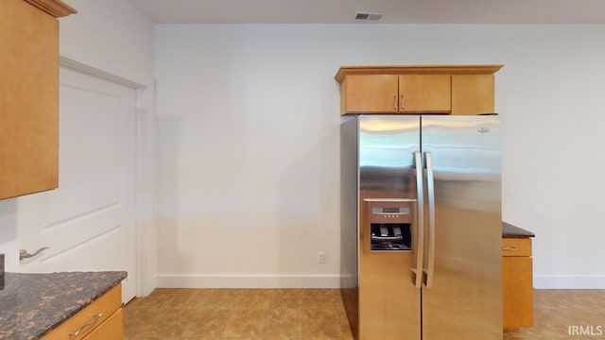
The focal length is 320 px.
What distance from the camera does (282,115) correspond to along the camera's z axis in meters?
3.33

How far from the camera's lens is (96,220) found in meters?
2.54

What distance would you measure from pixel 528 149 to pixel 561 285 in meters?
1.43

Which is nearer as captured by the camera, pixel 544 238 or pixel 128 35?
pixel 128 35

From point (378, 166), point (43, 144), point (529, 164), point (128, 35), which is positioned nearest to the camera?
point (43, 144)

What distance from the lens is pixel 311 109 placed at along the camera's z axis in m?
3.32

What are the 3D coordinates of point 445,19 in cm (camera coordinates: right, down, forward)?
(140, -148, 318)

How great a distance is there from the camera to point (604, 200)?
3303 millimetres

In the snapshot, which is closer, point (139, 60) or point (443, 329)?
point (443, 329)

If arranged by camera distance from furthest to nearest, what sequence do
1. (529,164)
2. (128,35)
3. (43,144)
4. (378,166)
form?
(529,164) → (128,35) → (378,166) → (43,144)

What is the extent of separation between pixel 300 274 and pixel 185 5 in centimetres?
277

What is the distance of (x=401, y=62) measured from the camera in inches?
130

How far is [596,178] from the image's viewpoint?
10.8 ft

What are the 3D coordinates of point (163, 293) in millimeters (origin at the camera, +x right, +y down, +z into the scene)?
(-1388, 1228, 3227)

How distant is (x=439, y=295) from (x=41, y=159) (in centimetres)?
251

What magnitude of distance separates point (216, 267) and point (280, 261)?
2.20 feet

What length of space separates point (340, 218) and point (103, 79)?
246 centimetres

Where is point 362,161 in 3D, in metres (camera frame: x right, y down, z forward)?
(0.43, -0.06, 2.32)

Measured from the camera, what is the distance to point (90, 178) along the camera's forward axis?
2465mm

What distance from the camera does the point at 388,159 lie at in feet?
7.57

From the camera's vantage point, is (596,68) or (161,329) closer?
(161,329)

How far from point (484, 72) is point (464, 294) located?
182 centimetres

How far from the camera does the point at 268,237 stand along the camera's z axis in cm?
337
